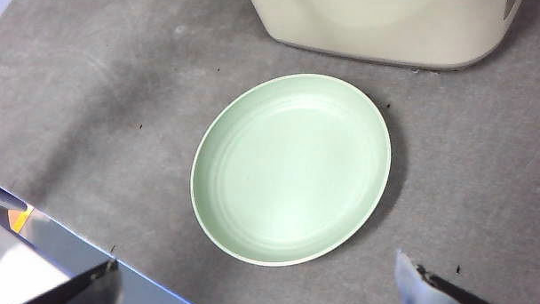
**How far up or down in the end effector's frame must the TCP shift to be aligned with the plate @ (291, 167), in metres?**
0.047 down

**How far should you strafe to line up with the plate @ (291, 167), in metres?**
0.029 right

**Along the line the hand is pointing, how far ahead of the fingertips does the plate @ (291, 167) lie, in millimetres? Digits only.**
260

